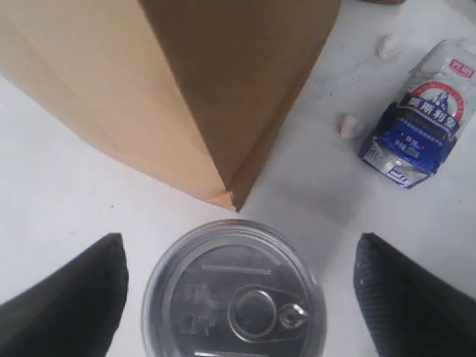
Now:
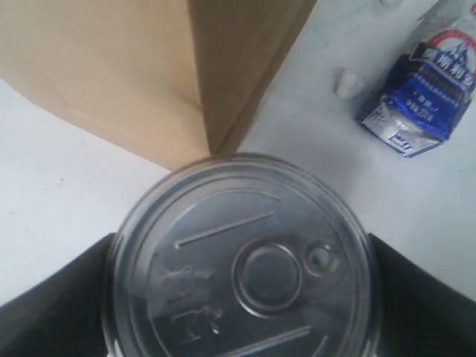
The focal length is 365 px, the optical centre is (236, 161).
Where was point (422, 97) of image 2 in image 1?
[408, 138]
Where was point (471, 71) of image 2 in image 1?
[452, 115]
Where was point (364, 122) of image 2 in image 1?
[364, 158]
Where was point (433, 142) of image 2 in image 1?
[423, 175]
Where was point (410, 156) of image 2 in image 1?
[408, 187]
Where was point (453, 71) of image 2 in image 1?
[435, 116]
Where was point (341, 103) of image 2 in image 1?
[345, 142]
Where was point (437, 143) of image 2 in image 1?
[426, 176]
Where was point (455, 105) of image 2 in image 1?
[439, 143]
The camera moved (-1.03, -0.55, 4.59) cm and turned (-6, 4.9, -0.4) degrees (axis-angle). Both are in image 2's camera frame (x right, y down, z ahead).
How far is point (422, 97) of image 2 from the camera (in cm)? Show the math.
Same point in image 1: (408, 138)
Lens distortion: small
Corrected for the turn = (408, 138) rotated by (6, -4.9, 0.4) degrees = (373, 102)
Parallax in x = 373 - 422 = -49 px
Pixels from centre = 373 - 236 = 137 px
Depth = (focal length * move right - pixels from centre * move ahead) / parallax = (365 * (-1.03) - 137 * 4.59) / (-49) = (-375.95 - 628.83) / (-49) = -1004.78 / (-49) = 20.5 cm
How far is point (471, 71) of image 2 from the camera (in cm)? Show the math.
Same point in image 1: (452, 115)
Lens distortion: small
Corrected for the turn = (452, 115) rotated by (6, -4.9, 0.4) degrees = (416, 80)
Parallax in x = 416 - 471 = -55 px
Pixels from centre = 416 - 236 = 180 px
Depth = (focal length * move right - pixels from centre * move ahead) / parallax = (365 * (-1.03) - 180 * 4.59) / (-55) = (-375.95 - 826.2) / (-55) = -1202.15 / (-55) = 21.9 cm
